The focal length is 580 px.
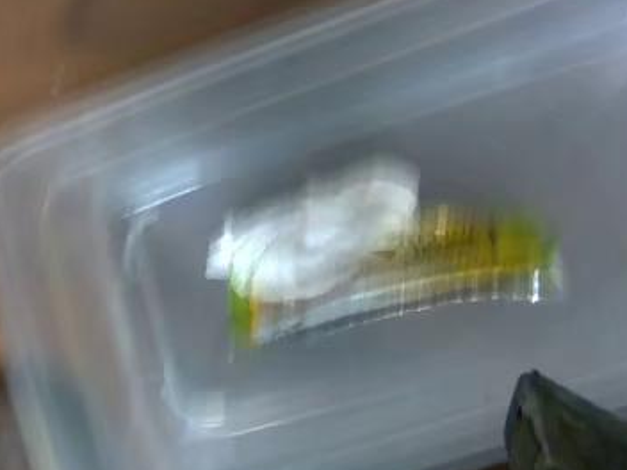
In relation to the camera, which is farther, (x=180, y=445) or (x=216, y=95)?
(x=216, y=95)

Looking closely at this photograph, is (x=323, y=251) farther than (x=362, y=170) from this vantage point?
No

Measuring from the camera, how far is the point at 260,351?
267mm

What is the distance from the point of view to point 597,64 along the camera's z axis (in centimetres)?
28.8

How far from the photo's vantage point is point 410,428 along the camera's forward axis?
0.869 feet

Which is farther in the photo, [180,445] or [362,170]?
[362,170]

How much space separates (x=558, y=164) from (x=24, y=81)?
0.884 ft

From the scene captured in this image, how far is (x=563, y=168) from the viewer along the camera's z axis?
280mm

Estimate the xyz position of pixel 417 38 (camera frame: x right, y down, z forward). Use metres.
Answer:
(0.050, -0.097, 0.293)

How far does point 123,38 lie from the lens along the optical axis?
29.3 cm

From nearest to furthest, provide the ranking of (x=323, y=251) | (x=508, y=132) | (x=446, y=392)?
1. (x=323, y=251)
2. (x=446, y=392)
3. (x=508, y=132)

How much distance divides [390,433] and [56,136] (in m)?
0.218

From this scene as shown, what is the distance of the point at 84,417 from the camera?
0.859 ft

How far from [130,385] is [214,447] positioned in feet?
0.158

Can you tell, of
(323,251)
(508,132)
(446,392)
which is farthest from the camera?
(508,132)

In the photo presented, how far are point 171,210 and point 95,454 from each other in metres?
0.120

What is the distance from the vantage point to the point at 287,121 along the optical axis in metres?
0.285

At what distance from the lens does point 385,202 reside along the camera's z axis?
25.5 centimetres

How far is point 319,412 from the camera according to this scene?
0.848 feet

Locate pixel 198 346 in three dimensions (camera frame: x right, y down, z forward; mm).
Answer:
(-54, 52, 265)

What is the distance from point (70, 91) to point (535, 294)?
9.65 inches

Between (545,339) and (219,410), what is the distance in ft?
0.474

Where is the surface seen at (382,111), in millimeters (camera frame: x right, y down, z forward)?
(32, -60, 287)
